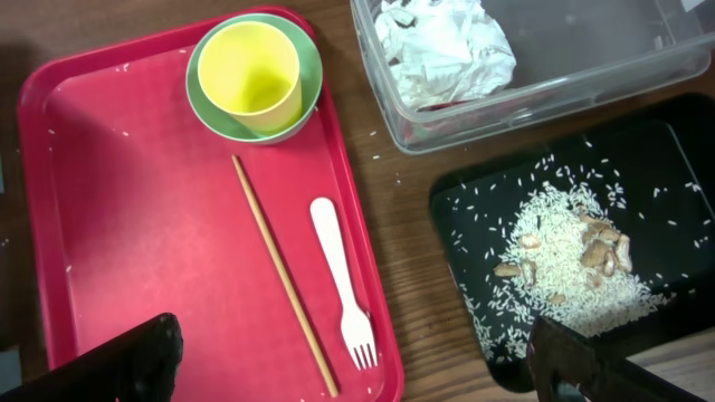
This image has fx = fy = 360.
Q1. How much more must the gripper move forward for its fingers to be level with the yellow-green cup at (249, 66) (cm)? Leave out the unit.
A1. 25.4

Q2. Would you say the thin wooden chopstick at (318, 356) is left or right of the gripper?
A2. left

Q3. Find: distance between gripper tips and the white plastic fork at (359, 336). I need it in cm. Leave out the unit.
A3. 24.1

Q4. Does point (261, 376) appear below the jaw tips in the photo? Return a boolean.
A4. True

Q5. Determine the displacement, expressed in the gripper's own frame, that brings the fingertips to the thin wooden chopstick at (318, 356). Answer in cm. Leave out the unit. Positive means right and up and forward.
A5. [-3.2, -18.8, 16.2]

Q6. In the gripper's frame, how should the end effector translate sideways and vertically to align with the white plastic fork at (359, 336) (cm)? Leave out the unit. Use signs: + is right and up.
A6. [0.4, -17.2]

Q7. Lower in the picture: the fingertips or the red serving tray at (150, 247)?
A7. The fingertips

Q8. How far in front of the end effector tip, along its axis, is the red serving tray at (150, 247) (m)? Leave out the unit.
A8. 0.219

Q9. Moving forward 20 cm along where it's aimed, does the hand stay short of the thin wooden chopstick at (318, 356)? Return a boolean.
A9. False

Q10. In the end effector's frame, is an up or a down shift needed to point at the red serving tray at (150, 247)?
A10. down

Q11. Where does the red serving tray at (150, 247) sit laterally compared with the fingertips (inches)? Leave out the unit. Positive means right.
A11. -7.6

